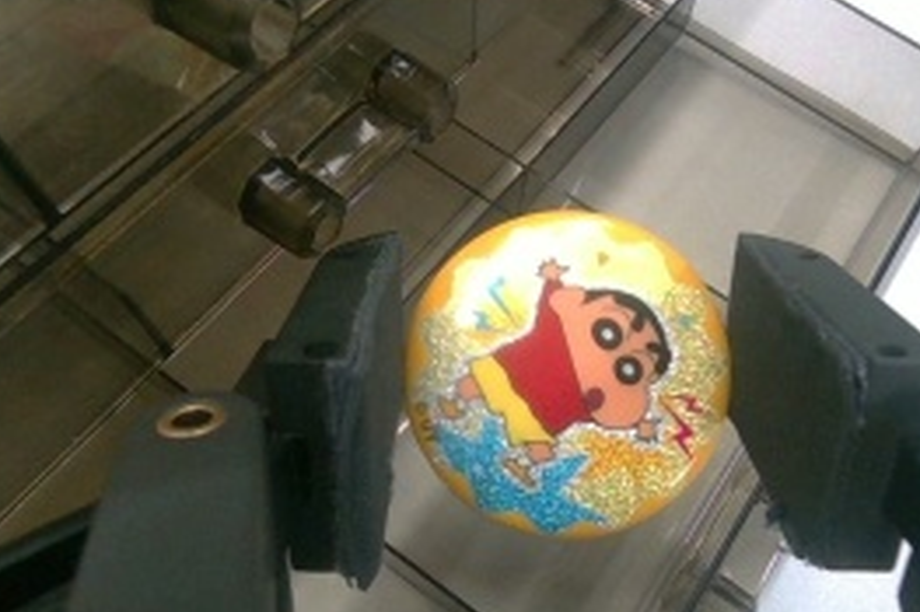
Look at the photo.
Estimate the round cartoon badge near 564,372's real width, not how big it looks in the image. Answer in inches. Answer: About 1.5 in
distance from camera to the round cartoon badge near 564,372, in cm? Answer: About 9.1 cm
